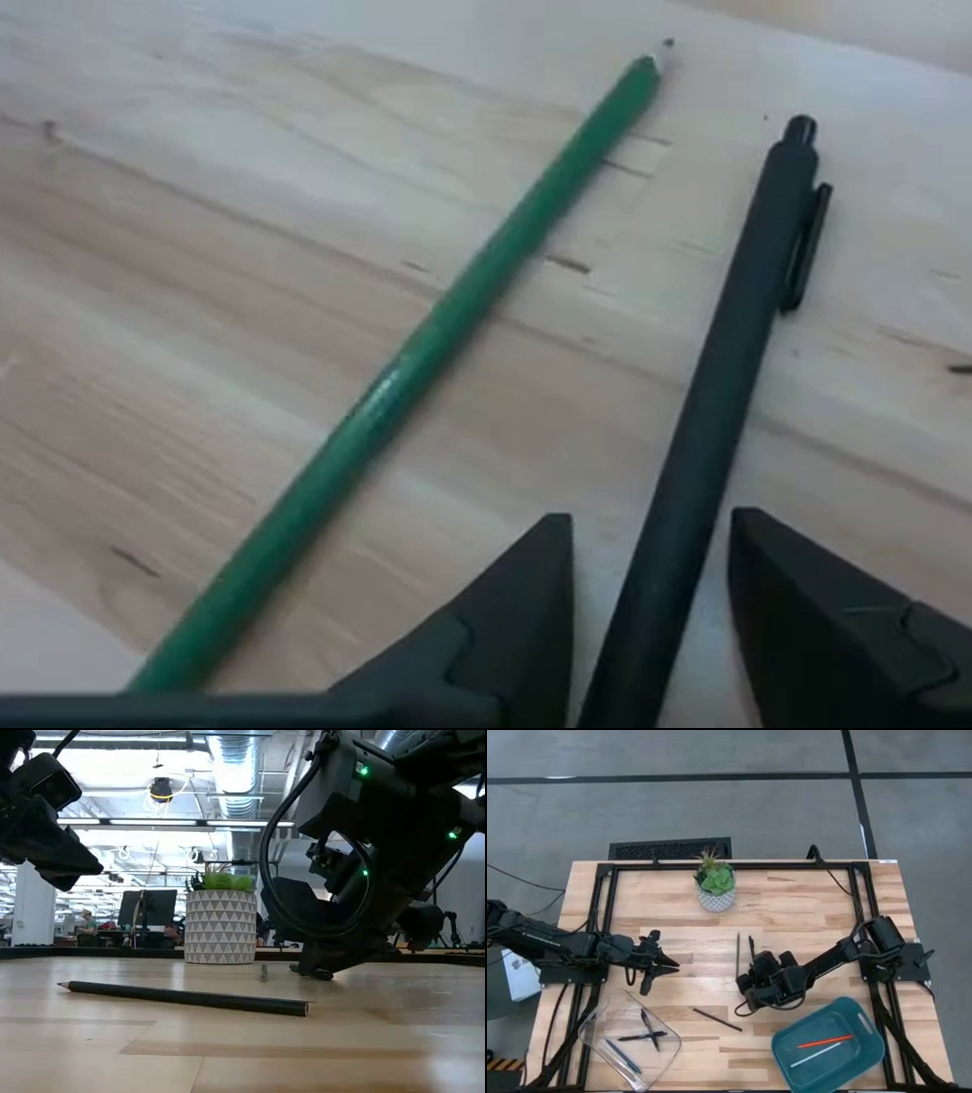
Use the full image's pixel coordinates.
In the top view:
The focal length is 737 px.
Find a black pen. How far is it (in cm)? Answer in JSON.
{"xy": [729, 340], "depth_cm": 12.2}
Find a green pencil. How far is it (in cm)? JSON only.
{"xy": [423, 360], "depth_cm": 13.0}
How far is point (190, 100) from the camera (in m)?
0.175
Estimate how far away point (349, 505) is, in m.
0.121
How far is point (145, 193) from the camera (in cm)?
16.1
